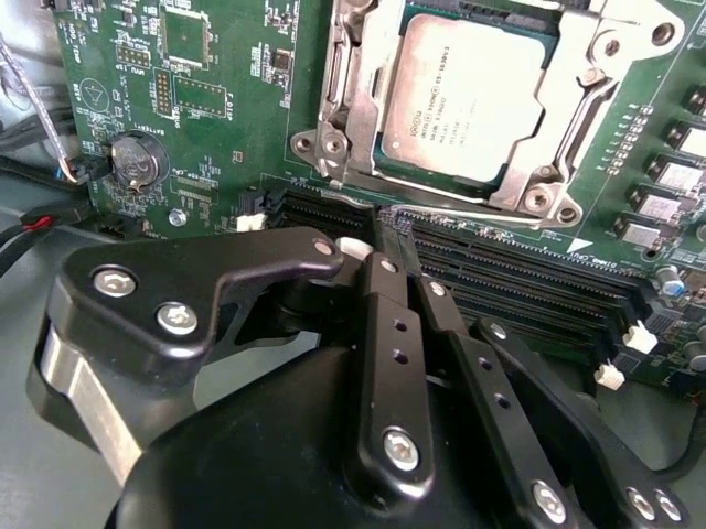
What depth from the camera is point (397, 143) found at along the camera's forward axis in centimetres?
13.9

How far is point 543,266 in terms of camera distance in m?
0.158

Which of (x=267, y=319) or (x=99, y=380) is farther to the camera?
(x=267, y=319)

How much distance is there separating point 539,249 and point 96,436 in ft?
0.471

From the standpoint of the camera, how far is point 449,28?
118 mm

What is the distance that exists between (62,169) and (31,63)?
0.187 ft

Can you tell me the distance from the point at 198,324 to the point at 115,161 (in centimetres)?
13.1

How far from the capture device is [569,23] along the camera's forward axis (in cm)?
11.3

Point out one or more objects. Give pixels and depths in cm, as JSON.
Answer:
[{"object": "silver cpu cover", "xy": [343, 93], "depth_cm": 13.7}, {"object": "thin metal lever rod", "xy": [580, 111], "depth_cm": 12.5}]

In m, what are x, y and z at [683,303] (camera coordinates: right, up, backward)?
(0.119, -0.015, -0.155)

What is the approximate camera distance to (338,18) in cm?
12.6

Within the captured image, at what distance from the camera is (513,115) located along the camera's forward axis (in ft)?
0.418

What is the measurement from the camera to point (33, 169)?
21.3 cm

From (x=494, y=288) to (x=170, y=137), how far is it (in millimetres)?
138

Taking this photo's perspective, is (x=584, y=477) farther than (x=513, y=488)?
Yes

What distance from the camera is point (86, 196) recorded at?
198mm

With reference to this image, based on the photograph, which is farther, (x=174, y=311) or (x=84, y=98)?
(x=84, y=98)

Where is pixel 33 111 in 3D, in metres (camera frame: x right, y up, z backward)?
(-0.147, 0.069, -0.199)
